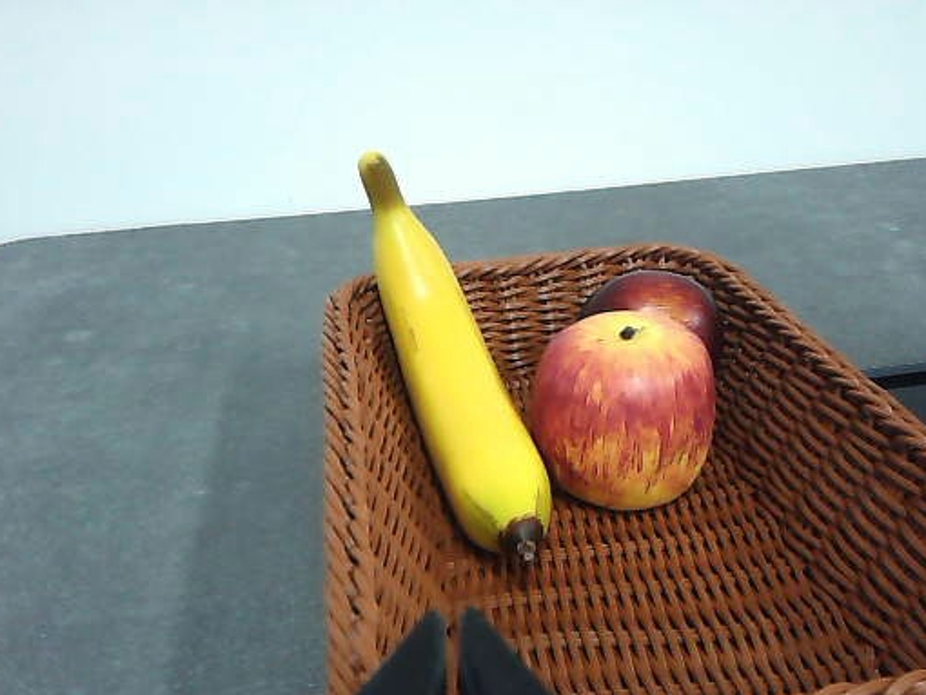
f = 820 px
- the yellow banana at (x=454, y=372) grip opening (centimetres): 3.8
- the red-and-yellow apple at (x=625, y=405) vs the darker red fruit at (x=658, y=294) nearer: red-and-yellow apple
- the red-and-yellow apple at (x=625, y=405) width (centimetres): 6.8
